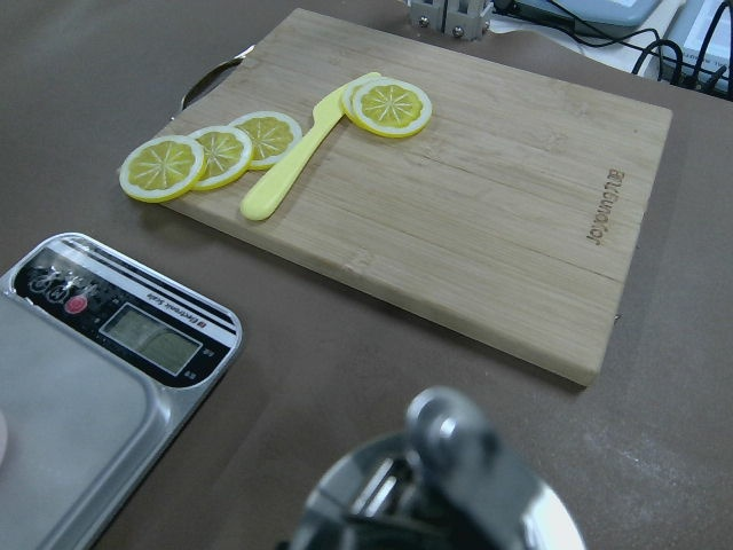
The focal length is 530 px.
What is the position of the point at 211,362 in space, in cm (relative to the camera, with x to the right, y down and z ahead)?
(-8.0, 4.6, 27.1)

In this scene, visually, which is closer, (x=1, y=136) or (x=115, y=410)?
(x=115, y=410)

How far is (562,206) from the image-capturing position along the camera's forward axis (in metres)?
0.34

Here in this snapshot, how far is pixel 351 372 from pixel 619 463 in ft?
0.47

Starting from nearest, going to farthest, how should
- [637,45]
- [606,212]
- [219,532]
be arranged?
[219,532]
[606,212]
[637,45]

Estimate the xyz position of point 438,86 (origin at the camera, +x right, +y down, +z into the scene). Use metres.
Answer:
(0.054, -0.145, 0.410)

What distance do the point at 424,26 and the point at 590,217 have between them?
0.25 metres

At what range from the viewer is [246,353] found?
0.974 ft

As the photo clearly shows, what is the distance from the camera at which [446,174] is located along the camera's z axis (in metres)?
0.35

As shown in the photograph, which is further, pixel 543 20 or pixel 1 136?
pixel 543 20

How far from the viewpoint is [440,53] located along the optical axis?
437 millimetres

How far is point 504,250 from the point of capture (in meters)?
0.32

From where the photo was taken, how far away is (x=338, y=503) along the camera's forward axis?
0.24m

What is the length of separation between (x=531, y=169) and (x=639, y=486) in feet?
0.66

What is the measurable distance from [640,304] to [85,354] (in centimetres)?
30.5

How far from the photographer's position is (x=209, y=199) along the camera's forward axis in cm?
34.2

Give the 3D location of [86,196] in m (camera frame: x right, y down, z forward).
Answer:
(-0.196, -0.054, 0.368)

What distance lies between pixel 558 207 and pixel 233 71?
290mm

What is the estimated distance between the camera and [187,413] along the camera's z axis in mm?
255

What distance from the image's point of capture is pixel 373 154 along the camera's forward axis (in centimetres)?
36.7

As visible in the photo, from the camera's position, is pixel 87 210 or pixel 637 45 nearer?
pixel 87 210

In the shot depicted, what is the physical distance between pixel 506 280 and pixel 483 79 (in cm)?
19.1

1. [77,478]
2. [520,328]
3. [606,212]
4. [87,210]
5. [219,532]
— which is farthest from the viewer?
[87,210]
